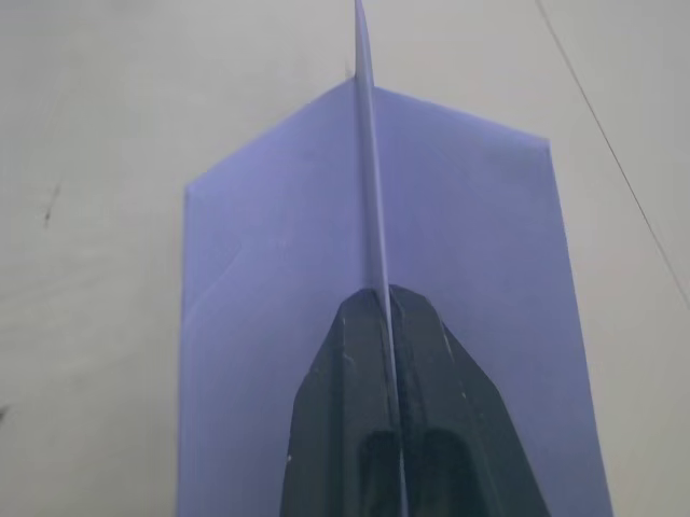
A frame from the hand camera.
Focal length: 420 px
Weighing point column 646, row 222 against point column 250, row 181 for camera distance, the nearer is point column 250, row 181.
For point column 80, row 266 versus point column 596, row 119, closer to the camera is point column 80, row 266.
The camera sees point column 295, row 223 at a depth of 113 mm.
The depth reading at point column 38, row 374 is 123 mm.
